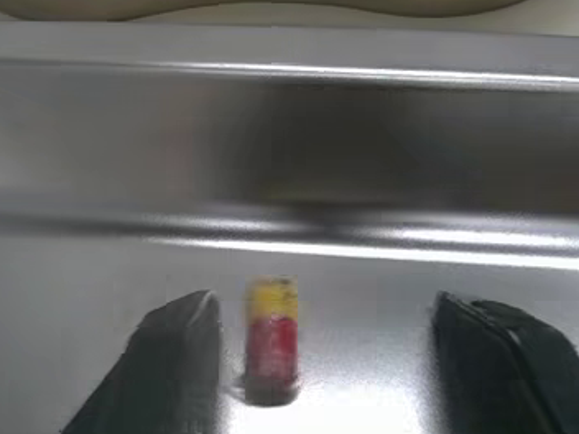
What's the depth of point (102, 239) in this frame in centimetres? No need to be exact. Estimated at 11 cm.
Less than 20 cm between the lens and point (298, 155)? Yes.
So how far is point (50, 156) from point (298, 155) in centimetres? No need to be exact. About 5 cm apart.
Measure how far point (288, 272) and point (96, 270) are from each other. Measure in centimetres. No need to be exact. Approximately 3 cm.
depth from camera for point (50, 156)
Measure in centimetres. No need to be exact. Close to 12 cm.
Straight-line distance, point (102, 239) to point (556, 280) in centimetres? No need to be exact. ~8 cm
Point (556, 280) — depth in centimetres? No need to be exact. Around 11 cm.
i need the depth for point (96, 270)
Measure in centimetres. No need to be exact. Looks like 11 cm.
